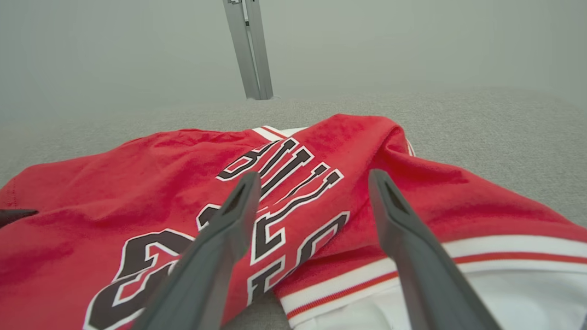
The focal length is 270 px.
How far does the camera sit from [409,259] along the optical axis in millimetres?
70

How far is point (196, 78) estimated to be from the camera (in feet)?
2.321

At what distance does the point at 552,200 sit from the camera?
210mm

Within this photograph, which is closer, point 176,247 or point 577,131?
point 176,247

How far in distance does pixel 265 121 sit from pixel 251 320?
23.9 cm

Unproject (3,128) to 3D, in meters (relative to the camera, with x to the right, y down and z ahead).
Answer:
(-0.478, -0.061, 0.440)

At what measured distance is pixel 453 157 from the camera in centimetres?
26.1

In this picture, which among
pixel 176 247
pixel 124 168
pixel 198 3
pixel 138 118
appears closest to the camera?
pixel 176 247

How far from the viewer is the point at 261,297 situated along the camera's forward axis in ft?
0.576

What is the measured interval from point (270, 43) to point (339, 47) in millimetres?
166

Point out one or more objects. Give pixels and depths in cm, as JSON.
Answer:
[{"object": "jersey", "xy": [145, 180], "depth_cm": 24.1}, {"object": "grey post", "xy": [245, 33], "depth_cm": 63.2}]

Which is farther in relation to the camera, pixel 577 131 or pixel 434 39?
pixel 434 39

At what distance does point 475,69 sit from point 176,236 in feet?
2.498

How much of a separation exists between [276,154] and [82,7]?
0.716 metres

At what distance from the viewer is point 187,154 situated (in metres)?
0.244

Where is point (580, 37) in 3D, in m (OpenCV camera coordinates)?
(0.695, -0.308, 0.586)

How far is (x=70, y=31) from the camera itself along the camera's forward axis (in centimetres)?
64.8

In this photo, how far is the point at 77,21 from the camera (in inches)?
24.94
